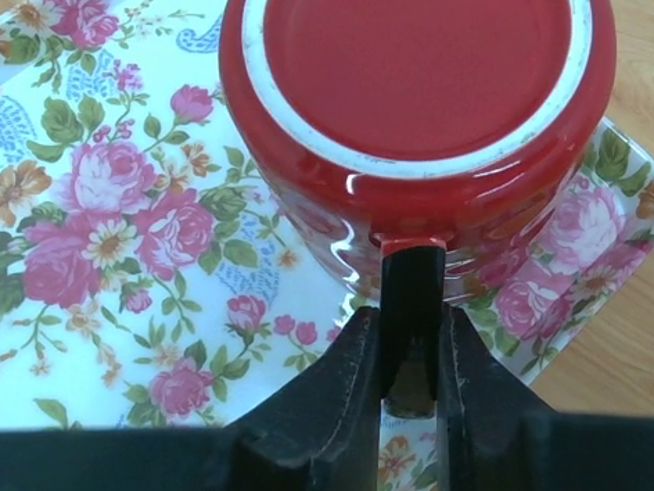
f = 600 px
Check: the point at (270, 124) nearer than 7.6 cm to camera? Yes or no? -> no
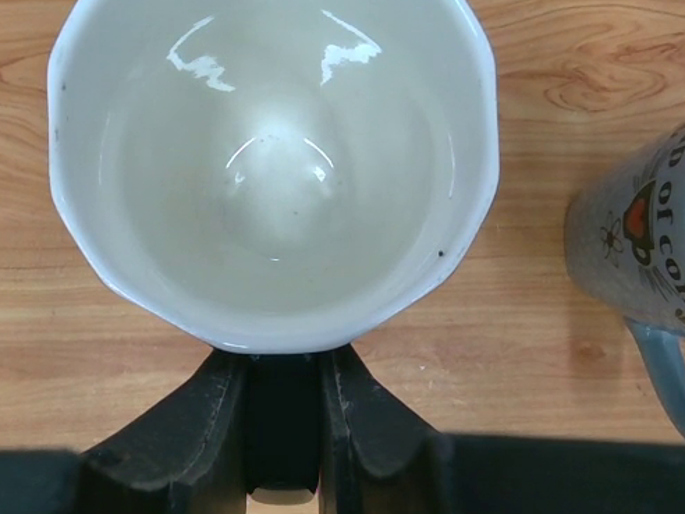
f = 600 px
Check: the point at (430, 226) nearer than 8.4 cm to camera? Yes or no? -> no
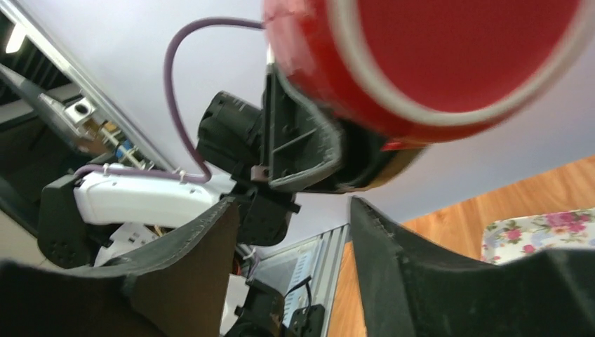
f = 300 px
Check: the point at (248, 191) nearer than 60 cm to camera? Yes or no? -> yes
